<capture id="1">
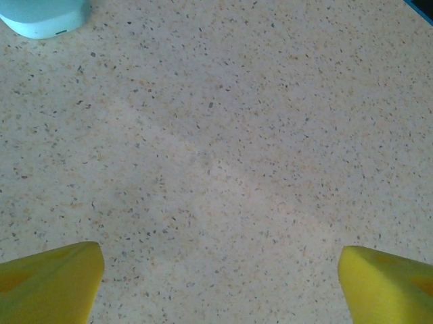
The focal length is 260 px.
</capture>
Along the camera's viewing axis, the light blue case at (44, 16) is 17.5 centimetres out.
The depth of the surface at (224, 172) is 22.2 centimetres.
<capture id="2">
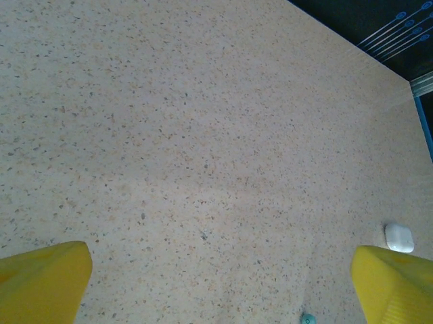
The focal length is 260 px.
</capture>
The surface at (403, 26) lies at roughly 57.3 centimetres from the camera.
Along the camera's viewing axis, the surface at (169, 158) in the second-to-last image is 21.0 centimetres out.
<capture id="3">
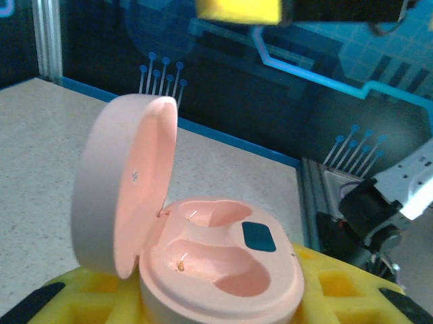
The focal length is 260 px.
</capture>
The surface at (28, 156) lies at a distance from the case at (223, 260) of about 50.5 centimetres.
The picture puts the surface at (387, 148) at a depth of 65.8 centimetres.
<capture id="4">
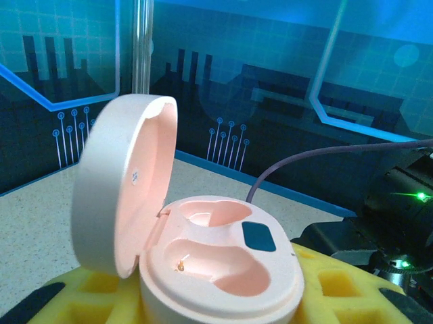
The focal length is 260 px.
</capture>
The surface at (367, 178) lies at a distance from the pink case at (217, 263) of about 69.7 centimetres.
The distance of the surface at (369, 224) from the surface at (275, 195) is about 43.5 centimetres.
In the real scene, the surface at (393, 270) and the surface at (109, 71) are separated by 73.5 centimetres, point to point.
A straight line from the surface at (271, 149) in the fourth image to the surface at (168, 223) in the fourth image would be 67.7 centimetres long.
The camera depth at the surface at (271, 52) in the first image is 24.9 centimetres.
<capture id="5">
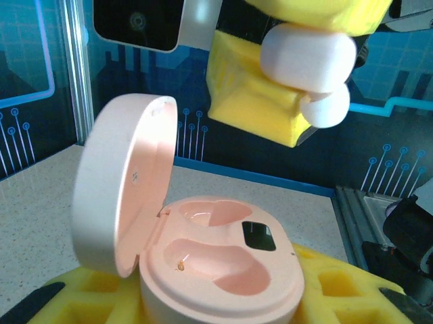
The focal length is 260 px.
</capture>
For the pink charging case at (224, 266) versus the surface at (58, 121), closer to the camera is the pink charging case at (224, 266).
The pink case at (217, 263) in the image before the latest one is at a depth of 6.4 centimetres.
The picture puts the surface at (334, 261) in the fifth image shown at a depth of 7.0 centimetres.
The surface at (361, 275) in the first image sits 8.1 centimetres from the camera.
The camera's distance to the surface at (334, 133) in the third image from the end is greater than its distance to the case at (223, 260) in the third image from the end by 60.1 centimetres.
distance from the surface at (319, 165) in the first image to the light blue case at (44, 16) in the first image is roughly 24.8 centimetres
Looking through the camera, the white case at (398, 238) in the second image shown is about 41.6 centimetres away.
